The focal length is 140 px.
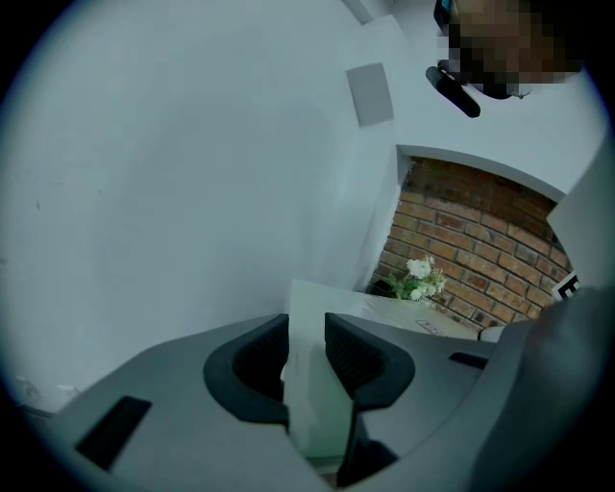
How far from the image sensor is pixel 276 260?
1.523 feet

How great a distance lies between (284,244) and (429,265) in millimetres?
534

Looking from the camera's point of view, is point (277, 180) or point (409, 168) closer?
point (277, 180)

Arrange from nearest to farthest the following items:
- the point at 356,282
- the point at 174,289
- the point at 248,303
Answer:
the point at 174,289 → the point at 248,303 → the point at 356,282

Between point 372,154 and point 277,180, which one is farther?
point 372,154

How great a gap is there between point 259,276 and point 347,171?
51.5cm

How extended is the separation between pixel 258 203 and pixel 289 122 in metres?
0.238

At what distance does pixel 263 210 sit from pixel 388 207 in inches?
20.26

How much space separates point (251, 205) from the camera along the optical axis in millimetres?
344

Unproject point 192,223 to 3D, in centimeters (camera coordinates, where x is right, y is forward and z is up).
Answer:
(-24.7, 26.3, 4.7)

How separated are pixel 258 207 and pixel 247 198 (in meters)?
0.039

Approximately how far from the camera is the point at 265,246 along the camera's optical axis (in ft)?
1.373

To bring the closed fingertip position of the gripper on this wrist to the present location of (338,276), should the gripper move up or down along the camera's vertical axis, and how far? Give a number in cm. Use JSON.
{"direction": "down", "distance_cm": 7.5}

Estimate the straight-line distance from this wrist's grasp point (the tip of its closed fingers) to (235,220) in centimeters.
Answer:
30.8

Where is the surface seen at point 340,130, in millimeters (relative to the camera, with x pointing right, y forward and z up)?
(123, 443, 422)

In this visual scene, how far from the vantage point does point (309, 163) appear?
1.363ft

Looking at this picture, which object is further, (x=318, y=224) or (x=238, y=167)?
(x=318, y=224)

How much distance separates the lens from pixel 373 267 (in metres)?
0.670

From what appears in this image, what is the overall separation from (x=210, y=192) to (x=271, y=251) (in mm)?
236

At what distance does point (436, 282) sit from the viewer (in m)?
0.400

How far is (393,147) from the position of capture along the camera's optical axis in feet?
1.480

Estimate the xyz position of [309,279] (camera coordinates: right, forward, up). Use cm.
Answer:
(1.2, 62.3, -15.0)

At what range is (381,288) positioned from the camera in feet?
1.687

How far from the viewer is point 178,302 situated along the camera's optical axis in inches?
11.09

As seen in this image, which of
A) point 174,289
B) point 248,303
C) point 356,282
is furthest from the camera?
point 356,282

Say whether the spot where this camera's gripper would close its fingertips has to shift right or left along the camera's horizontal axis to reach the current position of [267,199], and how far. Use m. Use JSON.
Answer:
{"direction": "left", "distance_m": 0.113}

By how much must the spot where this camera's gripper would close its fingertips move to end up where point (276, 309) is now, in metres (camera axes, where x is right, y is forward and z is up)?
(-0.133, 0.439, -0.209)
